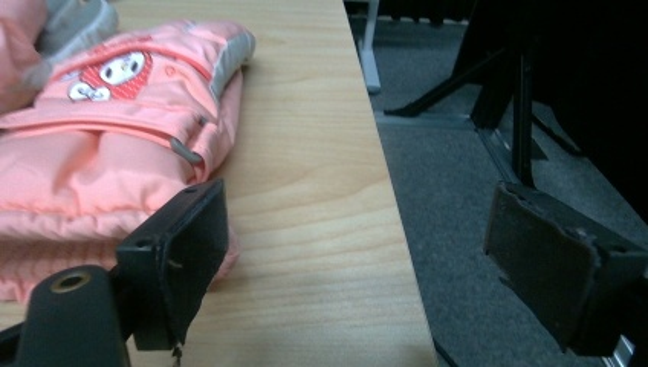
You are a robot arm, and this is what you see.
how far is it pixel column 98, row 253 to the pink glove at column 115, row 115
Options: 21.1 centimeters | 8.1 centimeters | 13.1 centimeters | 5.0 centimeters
5.0 centimeters
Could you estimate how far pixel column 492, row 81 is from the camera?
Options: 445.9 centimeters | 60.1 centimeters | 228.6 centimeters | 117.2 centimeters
117.2 centimeters
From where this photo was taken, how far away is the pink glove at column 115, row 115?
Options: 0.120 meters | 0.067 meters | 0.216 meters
0.120 meters
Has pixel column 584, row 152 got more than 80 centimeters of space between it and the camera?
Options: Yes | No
Yes
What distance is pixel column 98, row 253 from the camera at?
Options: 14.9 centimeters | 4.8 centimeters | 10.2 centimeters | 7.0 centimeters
10.2 centimeters
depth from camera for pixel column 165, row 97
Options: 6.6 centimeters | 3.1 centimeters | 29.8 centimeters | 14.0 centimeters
14.0 centimeters
